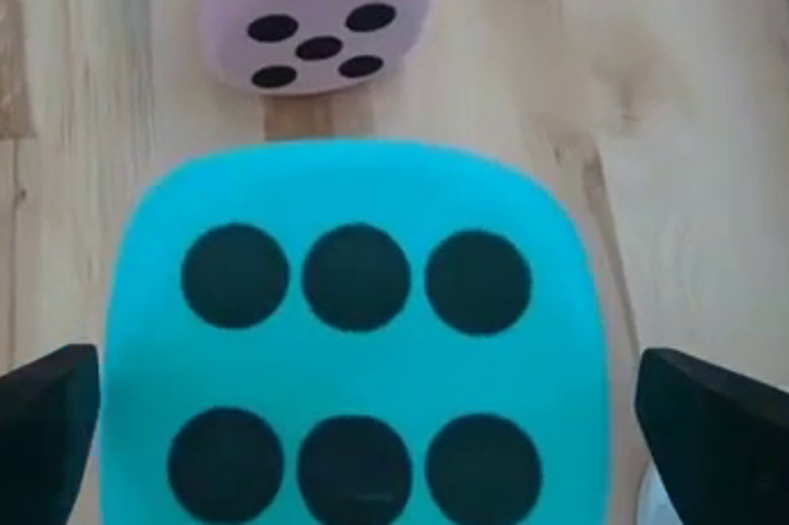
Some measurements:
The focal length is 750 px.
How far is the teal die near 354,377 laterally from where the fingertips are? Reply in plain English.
The horizontal offset in the image from the tool tip to the teal die near 354,377 is 0.3 centimeters to the left.
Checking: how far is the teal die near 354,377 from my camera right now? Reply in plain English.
Judging by eye, the teal die near 354,377 is 11.4 centimeters from the camera.
